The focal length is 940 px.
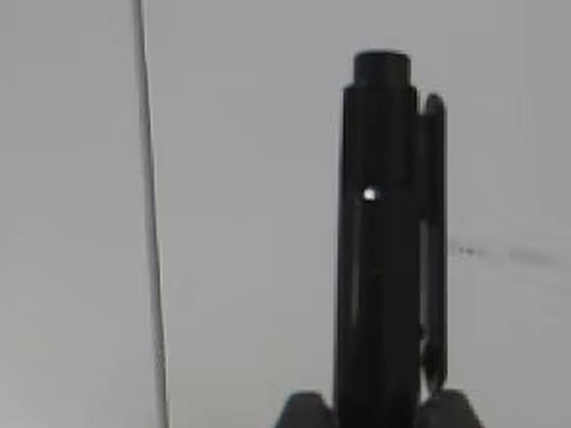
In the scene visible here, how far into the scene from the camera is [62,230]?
41.0 cm

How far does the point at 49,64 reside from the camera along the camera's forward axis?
392mm

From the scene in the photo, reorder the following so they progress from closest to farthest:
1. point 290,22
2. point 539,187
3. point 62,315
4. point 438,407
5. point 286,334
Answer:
1. point 438,407
2. point 539,187
3. point 290,22
4. point 286,334
5. point 62,315

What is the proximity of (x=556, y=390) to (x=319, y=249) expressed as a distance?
96mm

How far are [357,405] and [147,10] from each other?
26.8cm

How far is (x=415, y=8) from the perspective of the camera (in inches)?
11.47

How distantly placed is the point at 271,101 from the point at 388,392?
0.749 ft

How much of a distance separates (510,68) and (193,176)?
134 millimetres

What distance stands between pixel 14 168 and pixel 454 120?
0.209m

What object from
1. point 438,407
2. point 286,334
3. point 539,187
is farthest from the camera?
point 286,334

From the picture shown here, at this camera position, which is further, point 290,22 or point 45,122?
point 45,122

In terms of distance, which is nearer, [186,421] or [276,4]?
[276,4]

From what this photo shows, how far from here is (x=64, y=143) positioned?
1.303 feet

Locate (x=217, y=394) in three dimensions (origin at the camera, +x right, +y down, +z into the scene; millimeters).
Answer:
(-27, 72, 379)

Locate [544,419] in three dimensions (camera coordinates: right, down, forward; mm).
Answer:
(82, 65, 292)

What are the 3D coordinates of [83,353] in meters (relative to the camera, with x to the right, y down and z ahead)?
(-0.087, 0.061, 0.422)

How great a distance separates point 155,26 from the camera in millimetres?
355

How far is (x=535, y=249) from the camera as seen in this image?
28.3cm

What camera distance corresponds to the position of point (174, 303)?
382 mm

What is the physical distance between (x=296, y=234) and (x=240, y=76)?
2.29 inches

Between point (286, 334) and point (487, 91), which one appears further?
point (286, 334)

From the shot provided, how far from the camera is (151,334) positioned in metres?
0.395

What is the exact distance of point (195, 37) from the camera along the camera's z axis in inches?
13.58
